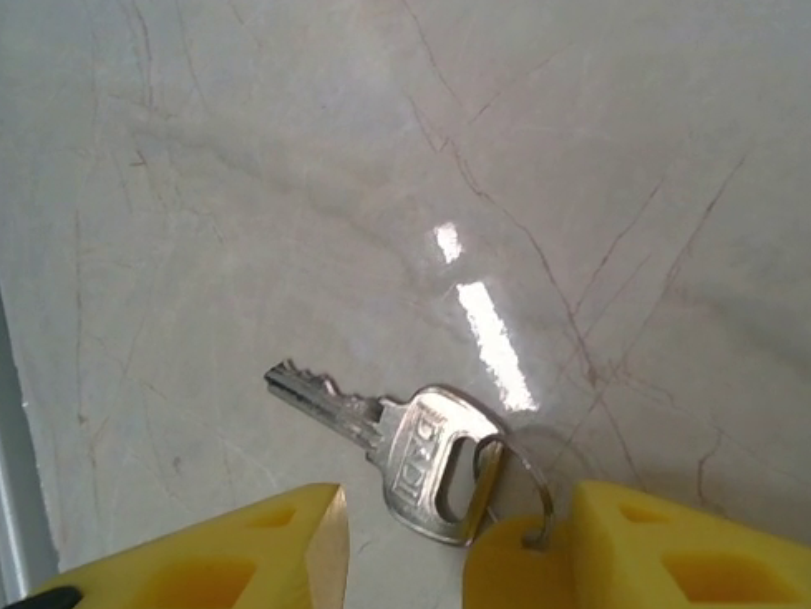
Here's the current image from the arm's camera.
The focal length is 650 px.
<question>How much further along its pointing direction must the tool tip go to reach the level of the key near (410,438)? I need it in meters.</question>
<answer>Approx. 0.020 m.</answer>
